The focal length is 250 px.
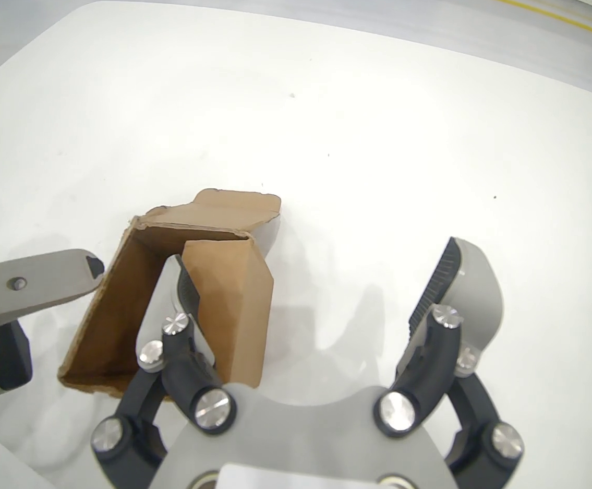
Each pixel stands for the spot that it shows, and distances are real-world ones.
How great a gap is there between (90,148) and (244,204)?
217 mm

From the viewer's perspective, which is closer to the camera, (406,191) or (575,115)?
(406,191)

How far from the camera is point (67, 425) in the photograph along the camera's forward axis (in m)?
0.168

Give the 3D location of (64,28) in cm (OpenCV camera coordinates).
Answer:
(-42.4, -39.4, 40.9)

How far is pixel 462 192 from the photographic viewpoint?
24.4 cm

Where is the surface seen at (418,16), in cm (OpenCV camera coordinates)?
(90.3, -167.3, 171.9)

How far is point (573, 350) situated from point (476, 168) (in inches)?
7.22

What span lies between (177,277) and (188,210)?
78 mm

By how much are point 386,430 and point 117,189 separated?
0.982ft

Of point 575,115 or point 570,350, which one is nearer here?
point 570,350

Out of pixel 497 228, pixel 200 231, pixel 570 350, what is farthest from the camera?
pixel 497 228

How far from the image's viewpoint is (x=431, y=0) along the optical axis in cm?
183.1

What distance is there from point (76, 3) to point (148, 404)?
3.633 metres

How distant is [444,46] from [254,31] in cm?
184.9

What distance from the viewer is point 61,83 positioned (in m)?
0.334

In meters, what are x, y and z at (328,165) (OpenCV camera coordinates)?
(0.037, -0.082, 0.260)

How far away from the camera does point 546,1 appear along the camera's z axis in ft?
5.708

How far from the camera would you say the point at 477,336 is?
0.236 ft

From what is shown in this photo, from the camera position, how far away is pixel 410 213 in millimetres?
234

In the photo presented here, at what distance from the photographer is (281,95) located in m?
0.308

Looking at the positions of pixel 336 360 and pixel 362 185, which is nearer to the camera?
pixel 336 360

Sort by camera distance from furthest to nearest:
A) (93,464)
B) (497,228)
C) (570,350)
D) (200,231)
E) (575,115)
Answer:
(575,115) → (497,228) → (570,350) → (93,464) → (200,231)

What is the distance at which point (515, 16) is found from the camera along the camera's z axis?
1.715m
